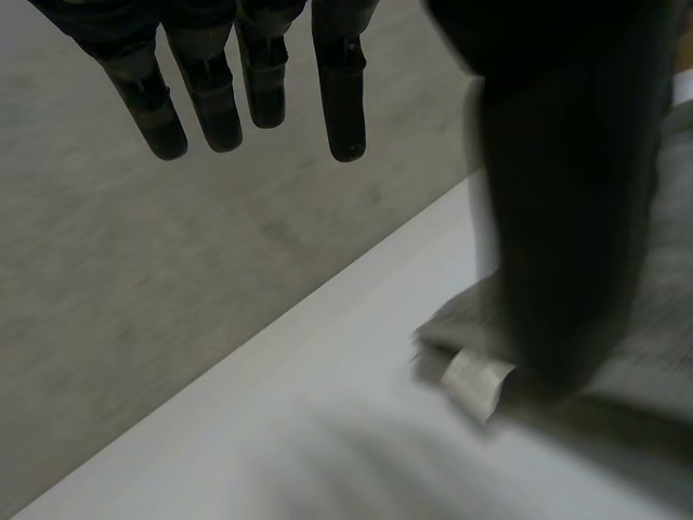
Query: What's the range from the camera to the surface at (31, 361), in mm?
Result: Looks like 473 mm.
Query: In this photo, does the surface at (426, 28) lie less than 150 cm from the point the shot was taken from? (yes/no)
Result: Yes
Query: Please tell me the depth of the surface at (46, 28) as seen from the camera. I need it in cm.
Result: It's about 49.2 cm away.
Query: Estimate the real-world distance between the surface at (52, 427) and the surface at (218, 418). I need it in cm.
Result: Looks like 20.3 cm.
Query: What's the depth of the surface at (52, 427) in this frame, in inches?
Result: Looks like 18.9 in.
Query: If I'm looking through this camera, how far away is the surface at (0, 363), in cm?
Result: I'd estimate 46.0 cm.
